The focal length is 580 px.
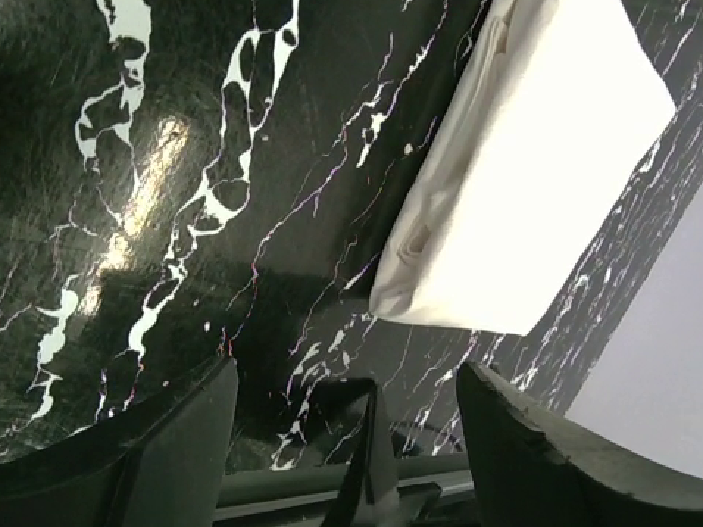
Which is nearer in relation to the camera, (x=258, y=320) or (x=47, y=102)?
(x=47, y=102)

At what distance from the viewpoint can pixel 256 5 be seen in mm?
200

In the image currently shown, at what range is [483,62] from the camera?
0.284 m

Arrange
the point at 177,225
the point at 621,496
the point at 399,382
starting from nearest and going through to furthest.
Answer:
1. the point at 621,496
2. the point at 177,225
3. the point at 399,382

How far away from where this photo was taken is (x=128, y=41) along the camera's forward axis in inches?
6.90

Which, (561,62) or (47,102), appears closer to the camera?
(47,102)

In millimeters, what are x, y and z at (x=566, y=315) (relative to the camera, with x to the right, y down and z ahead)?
(230, 56, 608)

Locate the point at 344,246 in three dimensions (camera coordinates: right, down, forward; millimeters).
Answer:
(-3, -8, 291)

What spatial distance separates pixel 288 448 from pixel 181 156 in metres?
0.198

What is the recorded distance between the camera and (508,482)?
102 millimetres

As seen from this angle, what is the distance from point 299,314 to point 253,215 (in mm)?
68

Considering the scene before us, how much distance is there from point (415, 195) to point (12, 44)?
193 mm

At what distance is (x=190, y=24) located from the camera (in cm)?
18.6

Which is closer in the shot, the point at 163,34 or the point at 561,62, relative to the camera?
the point at 163,34

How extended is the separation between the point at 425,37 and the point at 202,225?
0.444ft

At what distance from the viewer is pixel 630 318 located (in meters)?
0.825

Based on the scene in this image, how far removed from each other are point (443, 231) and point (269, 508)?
20.4 cm

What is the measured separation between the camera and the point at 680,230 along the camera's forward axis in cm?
81.7

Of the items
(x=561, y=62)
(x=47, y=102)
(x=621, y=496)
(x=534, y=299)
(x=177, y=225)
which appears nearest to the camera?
(x=621, y=496)

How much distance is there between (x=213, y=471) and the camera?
122 millimetres

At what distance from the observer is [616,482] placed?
0.069m

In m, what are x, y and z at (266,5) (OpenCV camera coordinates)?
(-0.029, -0.090, 0.203)

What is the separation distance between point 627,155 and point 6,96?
1.373 ft
